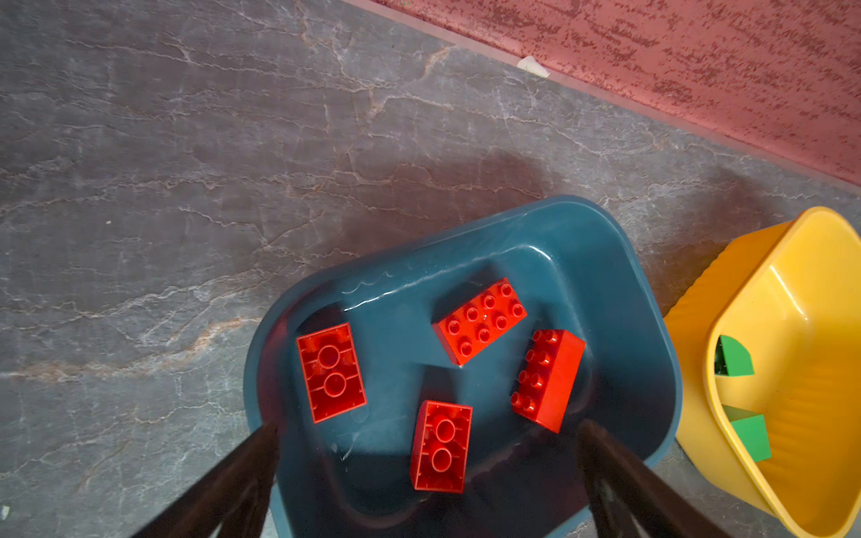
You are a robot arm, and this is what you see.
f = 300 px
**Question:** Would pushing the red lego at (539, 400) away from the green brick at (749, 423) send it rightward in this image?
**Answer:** No

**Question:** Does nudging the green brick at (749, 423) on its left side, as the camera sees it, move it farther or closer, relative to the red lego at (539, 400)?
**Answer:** Farther

